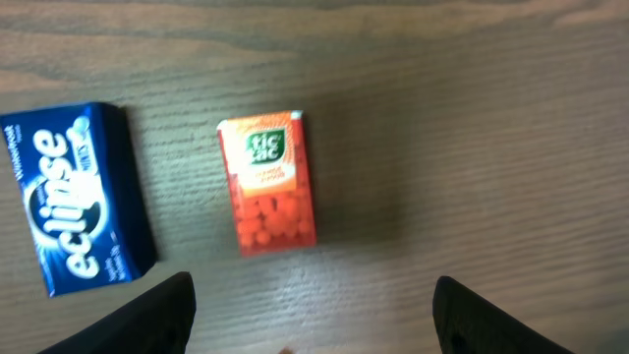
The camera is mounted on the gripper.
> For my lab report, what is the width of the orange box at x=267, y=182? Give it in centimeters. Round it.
4 cm.
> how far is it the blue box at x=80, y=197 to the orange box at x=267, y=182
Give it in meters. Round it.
0.08 m.
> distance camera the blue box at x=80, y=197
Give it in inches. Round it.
5 in.
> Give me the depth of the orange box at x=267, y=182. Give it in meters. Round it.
0.14 m.
